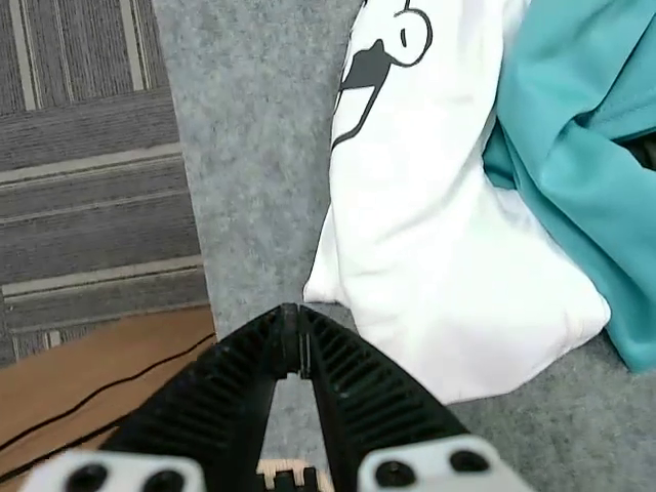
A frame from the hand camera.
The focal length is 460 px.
Query: Which is the far one, the spot at (x=132, y=455) or the white shirt at (x=440, y=257)? Answer in a sentence.
Result: From the camera's viewpoint, the farther of the spot at (x=132, y=455) and the white shirt at (x=440, y=257) is the white shirt at (x=440, y=257).
Query: Determine whether the spot at (x=375, y=157) is located at a distance greater than 0.3m from the camera. Write 1 for yes and 0 for no.
Result: 0
Query: Work out how far the teal shirt at (x=585, y=133) is from the camera's viewpoint. Use m. Answer in a sentence.
Result: Measured from the camera, the teal shirt at (x=585, y=133) is 0.21m away.
Query: Distance from camera: which is greater, the spot at (x=121, y=16) or the spot at (x=216, y=57)? Answer in a sentence.
Result: Between the spot at (x=121, y=16) and the spot at (x=216, y=57), the greater distance from the camera belongs to the spot at (x=121, y=16).
Query: At what distance from the camera does the spot at (x=538, y=292) appear (m)? Tell me briefly.
Result: Measured from the camera, the spot at (x=538, y=292) is 0.22m away.
